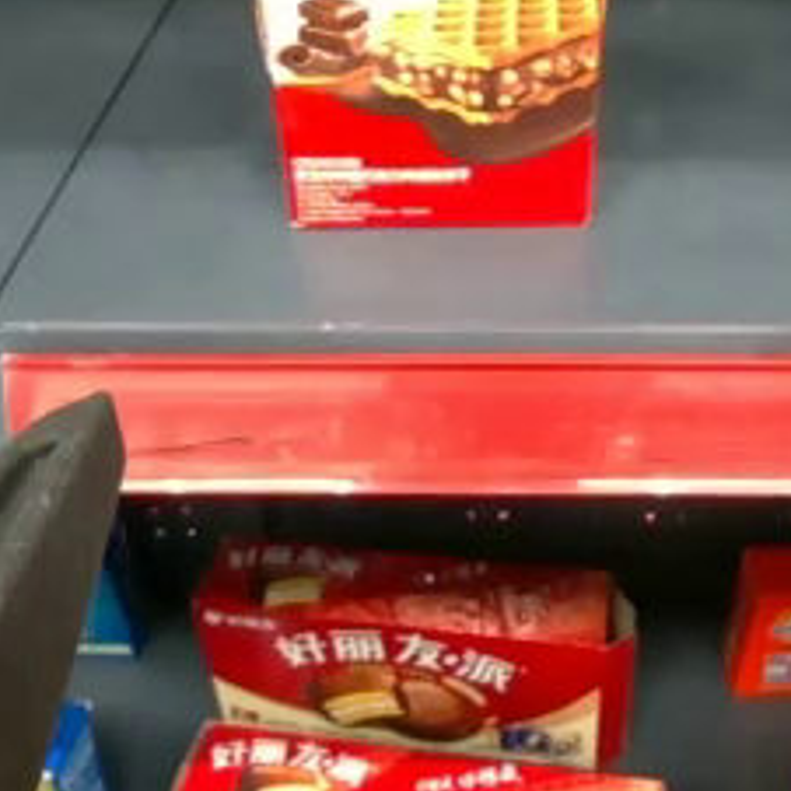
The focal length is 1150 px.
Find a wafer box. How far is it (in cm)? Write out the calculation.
Position in the image: (435, 26)
Edges: (260, 35), (603, 35)
Span in the image = 603 - 260 = 343 px
True span ~ 9.8 cm
Distance from the camera = focal length * true span / span in the image = 1150 * 9.8 / 343 = 32.9 cm
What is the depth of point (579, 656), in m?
0.617
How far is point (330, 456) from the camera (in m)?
0.321
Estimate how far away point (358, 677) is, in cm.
65.4
